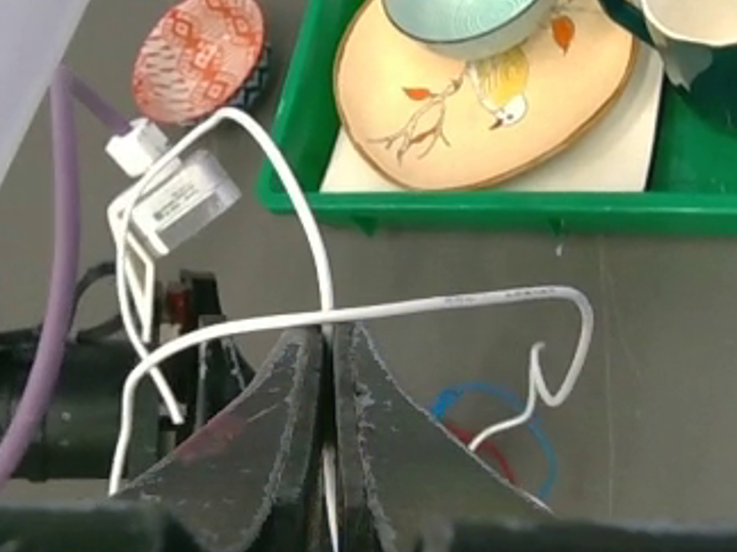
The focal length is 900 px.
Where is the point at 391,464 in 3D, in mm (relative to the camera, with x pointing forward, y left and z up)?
(88, -2, -18)

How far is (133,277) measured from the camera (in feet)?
1.13

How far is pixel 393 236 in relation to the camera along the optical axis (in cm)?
58.4

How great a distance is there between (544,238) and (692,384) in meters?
0.12

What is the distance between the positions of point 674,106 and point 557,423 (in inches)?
7.81

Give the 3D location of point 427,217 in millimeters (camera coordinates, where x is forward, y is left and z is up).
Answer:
(534, -35, 35)

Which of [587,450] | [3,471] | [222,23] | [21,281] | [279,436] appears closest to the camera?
[279,436]

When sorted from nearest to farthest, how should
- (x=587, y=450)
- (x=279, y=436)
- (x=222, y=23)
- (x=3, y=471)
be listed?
1. (x=279, y=436)
2. (x=3, y=471)
3. (x=587, y=450)
4. (x=222, y=23)

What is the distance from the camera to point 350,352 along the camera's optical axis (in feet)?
0.41

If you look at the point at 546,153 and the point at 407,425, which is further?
the point at 546,153

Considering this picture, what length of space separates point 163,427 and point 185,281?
0.09 m

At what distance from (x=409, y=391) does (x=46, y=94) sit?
478 millimetres

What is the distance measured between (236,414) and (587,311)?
0.43 meters

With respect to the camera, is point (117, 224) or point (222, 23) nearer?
point (117, 224)

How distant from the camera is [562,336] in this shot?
1.674 feet

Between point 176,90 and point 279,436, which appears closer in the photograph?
point 279,436

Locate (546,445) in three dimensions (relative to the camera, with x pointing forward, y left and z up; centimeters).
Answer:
(49.2, -9.6, -9.1)

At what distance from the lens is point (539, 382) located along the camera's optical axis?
50.3 centimetres

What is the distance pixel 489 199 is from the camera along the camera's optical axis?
0.49 m

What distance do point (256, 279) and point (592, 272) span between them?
9.06 inches

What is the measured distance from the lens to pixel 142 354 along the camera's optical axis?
1.087 feet

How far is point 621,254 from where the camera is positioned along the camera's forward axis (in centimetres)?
51.2

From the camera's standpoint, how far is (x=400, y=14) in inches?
21.22
